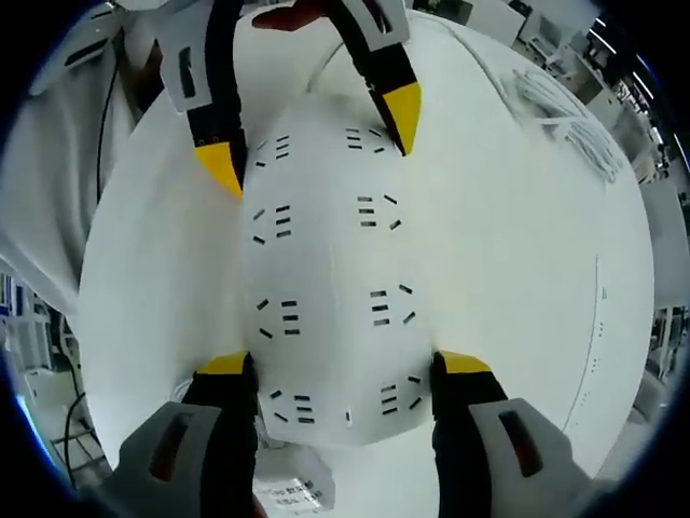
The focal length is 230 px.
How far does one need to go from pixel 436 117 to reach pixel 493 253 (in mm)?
118

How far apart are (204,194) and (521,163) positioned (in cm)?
26.5

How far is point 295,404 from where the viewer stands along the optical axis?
0.299 feet

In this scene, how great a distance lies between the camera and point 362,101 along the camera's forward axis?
0.404ft

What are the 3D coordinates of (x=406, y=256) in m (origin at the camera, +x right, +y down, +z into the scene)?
(0.030, -0.001, 0.107)

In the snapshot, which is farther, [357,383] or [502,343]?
[502,343]

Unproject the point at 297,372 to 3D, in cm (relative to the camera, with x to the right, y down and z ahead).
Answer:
(-2.2, 5.2, 9.4)

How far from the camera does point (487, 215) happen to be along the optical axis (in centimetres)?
13.7

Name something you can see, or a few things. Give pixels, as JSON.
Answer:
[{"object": "white charger block", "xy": [291, 494]}]

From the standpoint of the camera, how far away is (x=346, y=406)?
8.8cm

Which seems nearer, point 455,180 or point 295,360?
point 295,360

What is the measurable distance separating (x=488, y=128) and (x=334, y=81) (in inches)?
5.75

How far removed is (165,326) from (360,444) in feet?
0.482

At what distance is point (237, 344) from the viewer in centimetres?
12.0

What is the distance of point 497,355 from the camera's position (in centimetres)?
12.0

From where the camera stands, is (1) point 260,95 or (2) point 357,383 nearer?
(2) point 357,383

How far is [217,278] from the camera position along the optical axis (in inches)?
5.00

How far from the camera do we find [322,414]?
0.088 m
